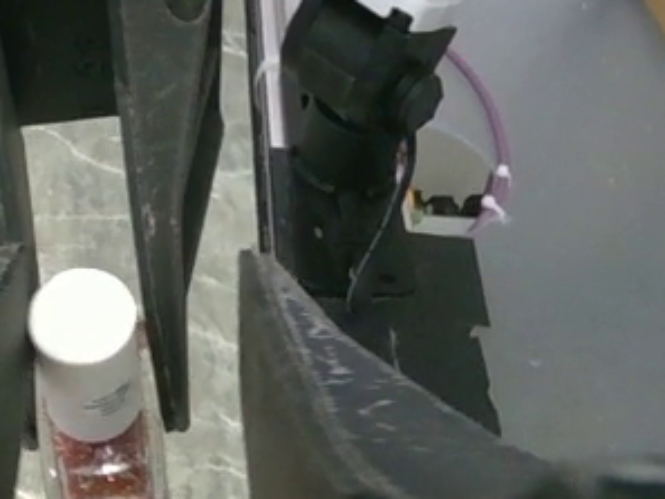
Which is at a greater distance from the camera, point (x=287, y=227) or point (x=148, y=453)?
Point (x=287, y=227).

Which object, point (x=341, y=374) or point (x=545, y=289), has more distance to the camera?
Point (x=545, y=289).

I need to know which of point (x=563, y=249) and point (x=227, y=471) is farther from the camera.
Point (x=563, y=249).

